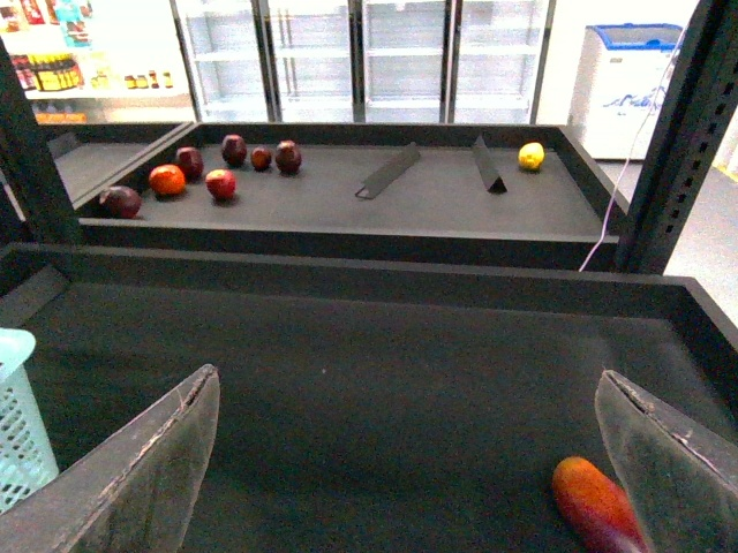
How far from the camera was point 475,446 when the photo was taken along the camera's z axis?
537 millimetres

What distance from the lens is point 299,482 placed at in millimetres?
504

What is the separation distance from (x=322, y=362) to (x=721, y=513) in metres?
0.606

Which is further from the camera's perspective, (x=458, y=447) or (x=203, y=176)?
(x=203, y=176)

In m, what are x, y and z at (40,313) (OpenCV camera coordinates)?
(-0.565, 0.055, 0.782)

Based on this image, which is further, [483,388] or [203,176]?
[203,176]

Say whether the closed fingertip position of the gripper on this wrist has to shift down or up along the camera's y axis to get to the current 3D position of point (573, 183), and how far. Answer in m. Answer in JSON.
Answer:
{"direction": "up", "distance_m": 0.270}

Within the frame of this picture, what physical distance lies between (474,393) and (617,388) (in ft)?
1.759

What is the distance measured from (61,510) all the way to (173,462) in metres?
0.019

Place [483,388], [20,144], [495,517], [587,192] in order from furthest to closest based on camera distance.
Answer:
[587,192]
[20,144]
[483,388]
[495,517]

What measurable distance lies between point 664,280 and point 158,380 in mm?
765

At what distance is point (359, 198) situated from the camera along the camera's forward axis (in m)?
1.089

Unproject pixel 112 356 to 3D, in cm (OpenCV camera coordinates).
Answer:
(-38.6, 11.2, 68.6)

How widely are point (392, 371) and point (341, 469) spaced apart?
6.43 inches

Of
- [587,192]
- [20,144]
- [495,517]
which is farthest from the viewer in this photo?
[587,192]

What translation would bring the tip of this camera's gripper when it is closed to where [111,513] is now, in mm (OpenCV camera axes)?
(-44, 10, -37)

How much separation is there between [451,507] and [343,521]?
11.3 cm

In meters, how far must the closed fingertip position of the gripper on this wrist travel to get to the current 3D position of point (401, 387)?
0.530

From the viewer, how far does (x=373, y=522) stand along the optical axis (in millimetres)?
467

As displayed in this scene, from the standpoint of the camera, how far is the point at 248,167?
127.9 centimetres

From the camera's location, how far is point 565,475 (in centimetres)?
46.8

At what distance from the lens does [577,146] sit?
121.1cm

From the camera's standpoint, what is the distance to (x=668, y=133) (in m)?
0.614

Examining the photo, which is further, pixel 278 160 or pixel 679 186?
pixel 278 160

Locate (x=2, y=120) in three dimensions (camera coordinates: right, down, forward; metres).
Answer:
(-0.592, -0.262, 0.735)

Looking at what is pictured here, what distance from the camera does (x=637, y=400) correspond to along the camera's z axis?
0.087 m

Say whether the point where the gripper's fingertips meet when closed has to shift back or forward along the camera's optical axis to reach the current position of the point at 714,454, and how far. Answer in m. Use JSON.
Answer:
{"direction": "back", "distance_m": 0.028}
